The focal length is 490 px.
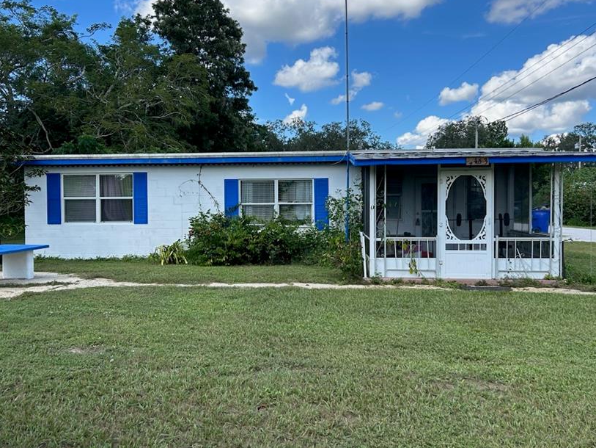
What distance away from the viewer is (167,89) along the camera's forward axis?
22505 mm

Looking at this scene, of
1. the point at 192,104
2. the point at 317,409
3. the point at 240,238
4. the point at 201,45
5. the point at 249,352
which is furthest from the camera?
the point at 201,45

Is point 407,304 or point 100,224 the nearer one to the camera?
point 407,304

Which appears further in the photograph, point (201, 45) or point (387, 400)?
point (201, 45)

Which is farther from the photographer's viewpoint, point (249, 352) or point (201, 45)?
point (201, 45)

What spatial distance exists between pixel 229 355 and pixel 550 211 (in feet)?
23.6

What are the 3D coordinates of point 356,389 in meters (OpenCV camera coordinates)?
(0.43, 1.22, 3.67)

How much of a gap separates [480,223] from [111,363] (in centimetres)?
768

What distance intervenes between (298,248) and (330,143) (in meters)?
36.6

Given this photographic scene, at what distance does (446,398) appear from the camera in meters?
3.54

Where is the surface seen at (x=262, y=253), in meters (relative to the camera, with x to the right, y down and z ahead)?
(-0.80, 0.65, 11.13)

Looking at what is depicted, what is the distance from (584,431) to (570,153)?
6220mm

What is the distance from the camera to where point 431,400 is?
3495 millimetres

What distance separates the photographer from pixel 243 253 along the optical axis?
428 inches

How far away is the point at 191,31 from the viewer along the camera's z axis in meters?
27.4

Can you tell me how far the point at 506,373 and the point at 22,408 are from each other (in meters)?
3.61

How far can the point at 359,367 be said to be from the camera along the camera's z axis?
4.15 metres

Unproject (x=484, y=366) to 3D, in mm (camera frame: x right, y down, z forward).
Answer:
(1564, 1193, 4213)

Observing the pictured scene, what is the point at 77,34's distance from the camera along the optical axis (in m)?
24.2

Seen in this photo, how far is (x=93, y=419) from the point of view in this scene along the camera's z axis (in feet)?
10.2

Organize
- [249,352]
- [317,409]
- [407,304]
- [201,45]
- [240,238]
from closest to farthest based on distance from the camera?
[317,409]
[249,352]
[407,304]
[240,238]
[201,45]

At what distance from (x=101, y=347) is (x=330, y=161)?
7.79m

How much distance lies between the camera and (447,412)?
3.32m
